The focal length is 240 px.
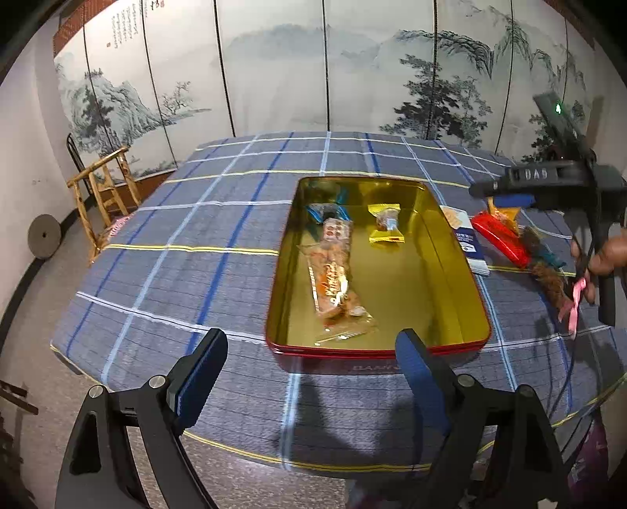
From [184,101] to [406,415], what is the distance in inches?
59.53

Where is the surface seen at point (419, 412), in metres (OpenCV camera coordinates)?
(0.088, 0.119, 0.156)

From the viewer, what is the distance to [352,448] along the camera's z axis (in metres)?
0.143

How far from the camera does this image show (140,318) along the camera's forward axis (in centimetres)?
22.5

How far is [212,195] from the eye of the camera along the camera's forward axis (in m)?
0.395

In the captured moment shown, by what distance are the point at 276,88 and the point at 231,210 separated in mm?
938

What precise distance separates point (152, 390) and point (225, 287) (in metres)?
0.194

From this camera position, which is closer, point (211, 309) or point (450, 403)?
point (450, 403)

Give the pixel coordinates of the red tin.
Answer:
[376,348]

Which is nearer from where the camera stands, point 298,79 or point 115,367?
point 115,367

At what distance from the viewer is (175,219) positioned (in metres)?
0.355

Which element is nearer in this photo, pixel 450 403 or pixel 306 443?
pixel 450 403

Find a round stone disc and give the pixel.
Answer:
(44, 235)

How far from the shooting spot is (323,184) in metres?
0.313

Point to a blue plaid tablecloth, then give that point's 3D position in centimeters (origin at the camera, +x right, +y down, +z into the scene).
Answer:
(195, 242), at (-16.2, -3.3, 30.9)

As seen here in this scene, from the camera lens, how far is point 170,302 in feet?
0.792

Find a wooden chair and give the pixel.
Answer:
(104, 192)

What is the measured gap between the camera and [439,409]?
0.064 metres

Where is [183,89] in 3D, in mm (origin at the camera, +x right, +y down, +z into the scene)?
(-693, -953, 905)

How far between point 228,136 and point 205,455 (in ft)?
4.402

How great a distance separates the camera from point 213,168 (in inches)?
19.09

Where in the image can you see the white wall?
(23, 157)

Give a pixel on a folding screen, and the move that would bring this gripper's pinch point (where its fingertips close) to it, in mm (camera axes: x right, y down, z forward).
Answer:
(274, 70), offset (-171, -940, 706)
